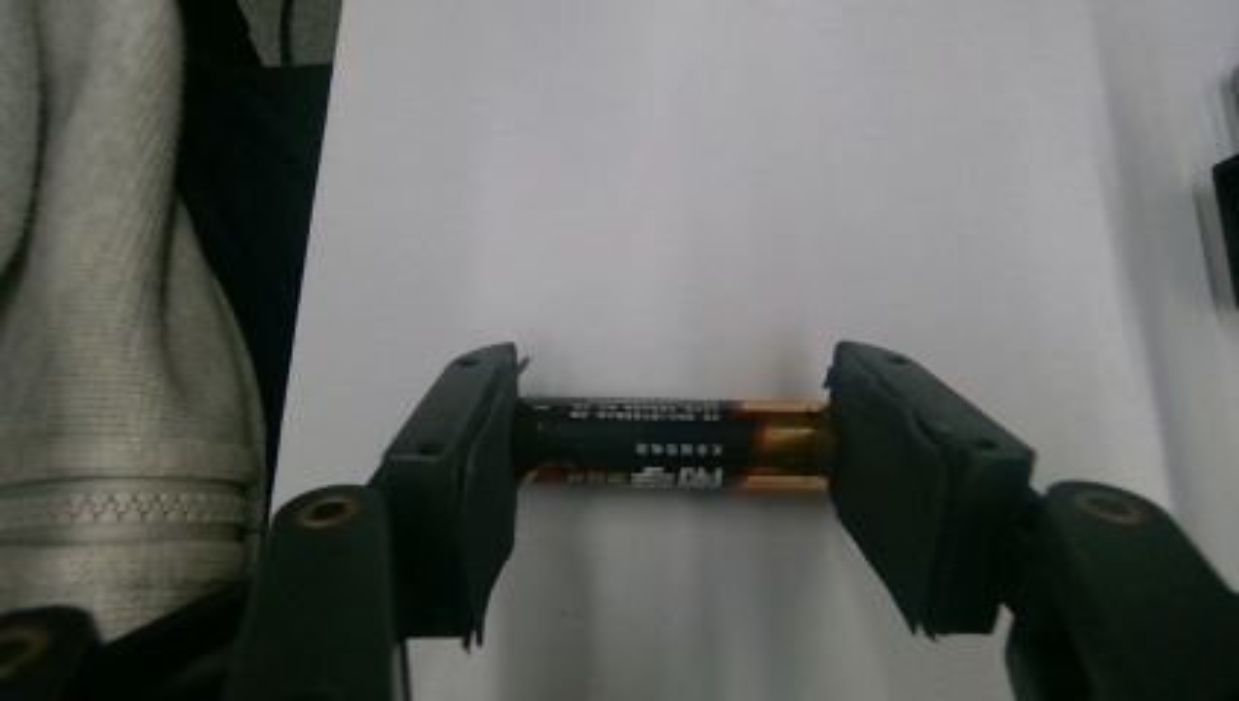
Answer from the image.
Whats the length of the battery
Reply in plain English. Judging from the image, the battery is about 4 centimeters long.
